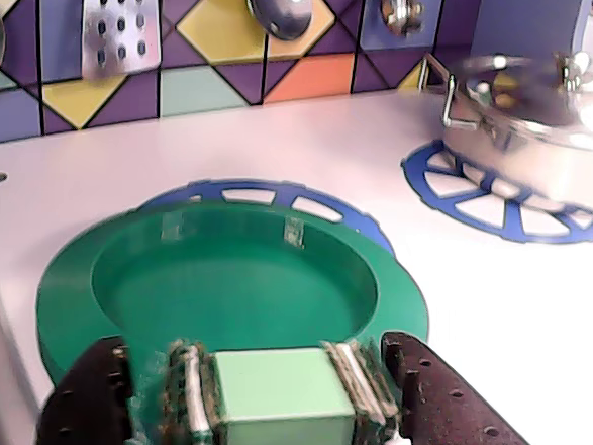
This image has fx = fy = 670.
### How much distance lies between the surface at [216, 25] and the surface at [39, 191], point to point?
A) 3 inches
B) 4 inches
B

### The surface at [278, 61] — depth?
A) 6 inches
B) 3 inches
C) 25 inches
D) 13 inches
D

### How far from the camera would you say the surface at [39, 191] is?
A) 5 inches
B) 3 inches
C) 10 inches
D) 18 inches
C

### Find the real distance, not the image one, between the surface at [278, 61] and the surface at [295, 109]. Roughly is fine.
1 inch

